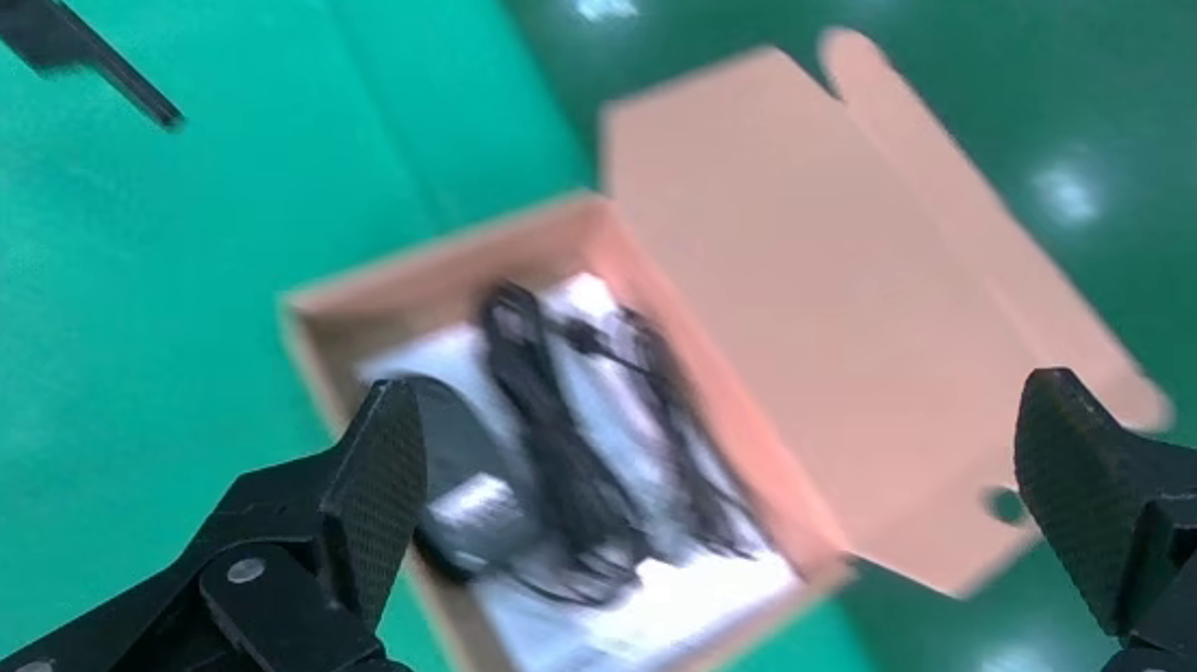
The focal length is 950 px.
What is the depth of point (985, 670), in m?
0.519
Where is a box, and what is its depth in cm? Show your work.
Pixel: (803, 233)
Endpoints: (600, 130), (836, 584)
Apparent span = √((836 − 600)² + (584 − 130)²) = 512 px
Actual span ≈ 28.7 cm
Depth = focal length × actual span / apparent span = 950 × 28.7 / 512 = 53.3 cm
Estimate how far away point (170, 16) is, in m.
0.580
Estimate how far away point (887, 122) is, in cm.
62.2
